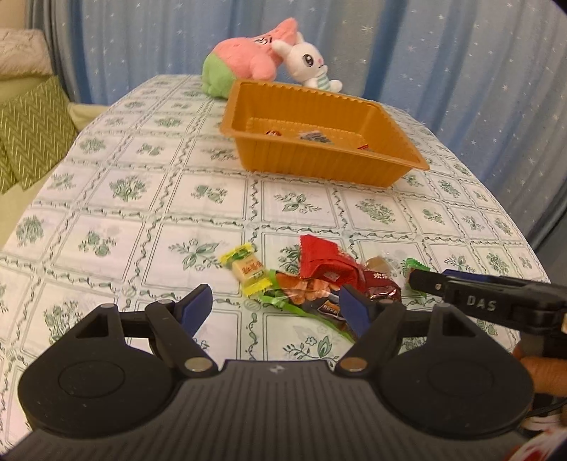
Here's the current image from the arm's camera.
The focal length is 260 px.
### The point at (391, 186) and the point at (243, 350): distance, in mm?
313

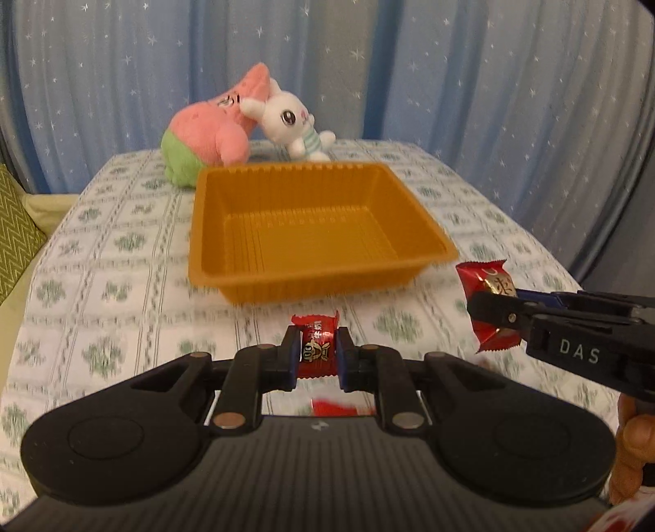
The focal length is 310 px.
### The point at (478, 231) and the point at (536, 237): distance, in mm?
922

